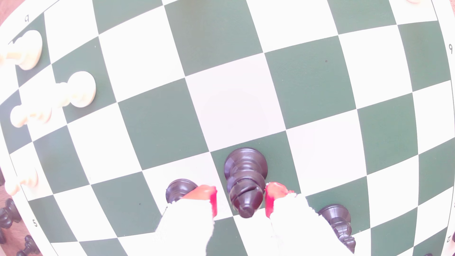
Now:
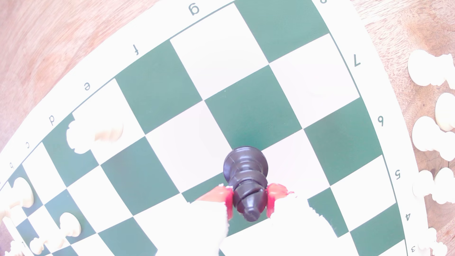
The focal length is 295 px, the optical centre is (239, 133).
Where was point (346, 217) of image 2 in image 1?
[419, 134]
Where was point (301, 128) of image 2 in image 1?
[396, 23]
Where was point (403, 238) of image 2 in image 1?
[453, 185]
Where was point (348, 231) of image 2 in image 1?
[418, 154]
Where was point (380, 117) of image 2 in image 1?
[450, 45]
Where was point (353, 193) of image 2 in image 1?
[428, 109]
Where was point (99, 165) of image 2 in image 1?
[162, 5]
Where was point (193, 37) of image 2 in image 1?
out of view
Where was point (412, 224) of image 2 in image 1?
out of view
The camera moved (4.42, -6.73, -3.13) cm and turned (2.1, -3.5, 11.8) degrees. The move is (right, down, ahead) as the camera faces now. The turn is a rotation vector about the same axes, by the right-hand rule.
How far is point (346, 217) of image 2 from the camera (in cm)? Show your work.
In image 1: (419, 134)
Lens distortion: too large to triangulate
Estimated depth ≈ 16.2 cm
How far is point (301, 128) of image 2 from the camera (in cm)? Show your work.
In image 1: (396, 23)
Lens distortion: too large to triangulate
Estimated depth ≈ 15.0 cm
